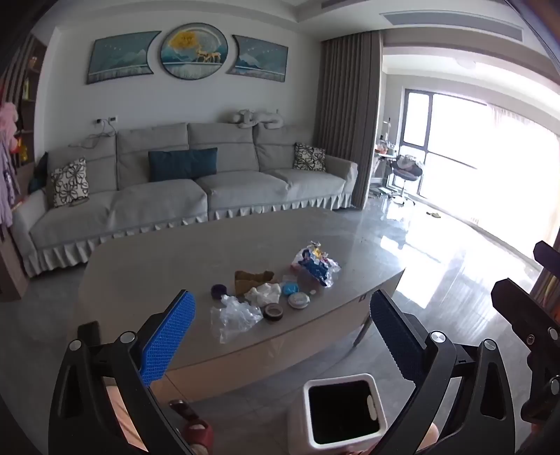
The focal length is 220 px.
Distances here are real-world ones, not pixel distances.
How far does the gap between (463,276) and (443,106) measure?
3245mm

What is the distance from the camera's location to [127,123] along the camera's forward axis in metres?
1.53

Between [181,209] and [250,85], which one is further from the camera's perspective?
[250,85]

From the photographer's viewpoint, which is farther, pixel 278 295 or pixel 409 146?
pixel 409 146

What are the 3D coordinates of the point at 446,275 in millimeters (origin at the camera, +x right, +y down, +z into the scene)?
(1415, 353, 1415)

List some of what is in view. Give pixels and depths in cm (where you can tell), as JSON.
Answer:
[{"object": "white bin", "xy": [341, 410], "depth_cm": 48.0}, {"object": "tiled floor", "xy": [437, 280], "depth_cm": 135.8}, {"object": "table", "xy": [147, 265], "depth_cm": 62.8}, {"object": "dark purple cap", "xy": [219, 291]}, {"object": "long grey sofa", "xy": [196, 189], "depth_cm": 150.2}, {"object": "round white lid", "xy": [299, 300], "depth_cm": 55.6}]

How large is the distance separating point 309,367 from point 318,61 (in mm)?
3488

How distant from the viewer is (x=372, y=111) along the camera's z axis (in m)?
2.03

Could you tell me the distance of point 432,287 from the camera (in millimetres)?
1282

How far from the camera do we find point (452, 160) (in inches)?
109.09

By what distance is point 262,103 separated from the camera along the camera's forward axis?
89.13 inches

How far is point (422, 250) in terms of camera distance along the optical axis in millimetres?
1784

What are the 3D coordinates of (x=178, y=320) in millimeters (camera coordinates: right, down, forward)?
(-50, 42, 91)

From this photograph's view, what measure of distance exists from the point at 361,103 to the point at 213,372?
2.77 metres

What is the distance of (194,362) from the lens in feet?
1.21

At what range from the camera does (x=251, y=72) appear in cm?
199.5

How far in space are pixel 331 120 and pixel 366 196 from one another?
1.12 meters

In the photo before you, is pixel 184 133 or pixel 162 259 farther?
pixel 184 133
